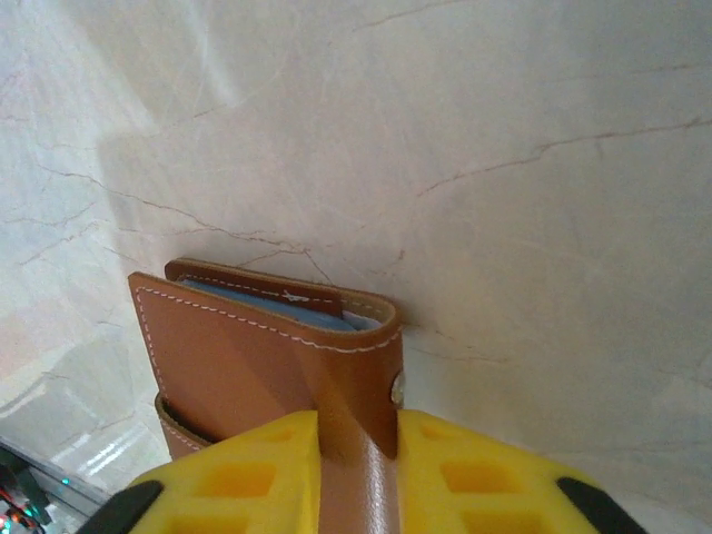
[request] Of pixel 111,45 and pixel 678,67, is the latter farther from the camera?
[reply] no
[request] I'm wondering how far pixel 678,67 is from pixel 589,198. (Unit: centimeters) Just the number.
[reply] 1.9
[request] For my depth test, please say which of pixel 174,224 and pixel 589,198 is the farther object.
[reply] pixel 174,224
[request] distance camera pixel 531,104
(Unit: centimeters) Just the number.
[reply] 6.3
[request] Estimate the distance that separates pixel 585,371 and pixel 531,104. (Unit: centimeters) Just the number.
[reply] 4.7
